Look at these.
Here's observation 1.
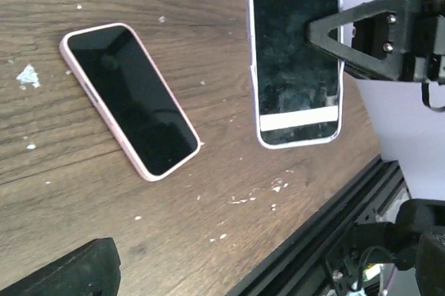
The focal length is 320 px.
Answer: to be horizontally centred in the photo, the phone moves right.
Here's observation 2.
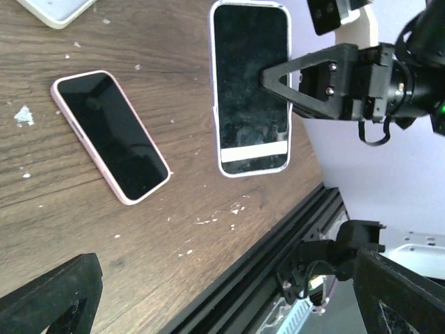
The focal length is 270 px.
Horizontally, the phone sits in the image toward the left.
